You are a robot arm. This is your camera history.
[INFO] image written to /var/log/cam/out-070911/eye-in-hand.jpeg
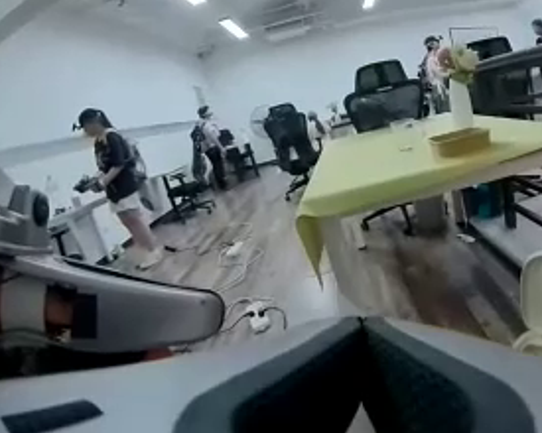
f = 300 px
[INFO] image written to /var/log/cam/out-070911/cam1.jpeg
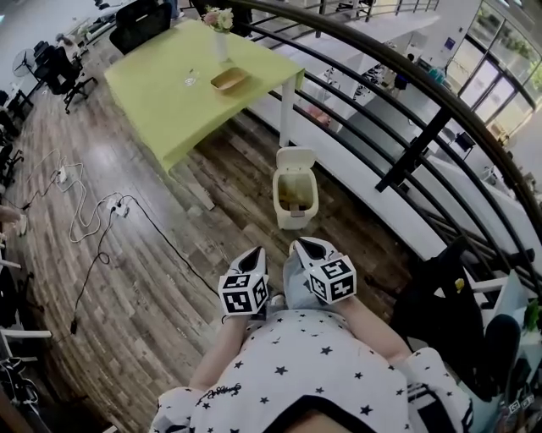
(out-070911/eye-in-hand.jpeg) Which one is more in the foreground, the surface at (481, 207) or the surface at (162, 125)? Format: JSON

{"result": "surface at (481, 207)"}

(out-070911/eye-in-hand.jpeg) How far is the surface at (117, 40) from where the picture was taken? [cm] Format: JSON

{"result_cm": 413}

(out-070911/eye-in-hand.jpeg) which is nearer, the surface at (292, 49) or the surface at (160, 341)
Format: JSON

{"result": "surface at (160, 341)"}

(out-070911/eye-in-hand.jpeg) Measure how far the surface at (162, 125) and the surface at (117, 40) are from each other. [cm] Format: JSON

{"result_cm": 156}

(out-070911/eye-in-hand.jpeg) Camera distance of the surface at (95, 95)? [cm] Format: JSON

{"result_cm": 376}

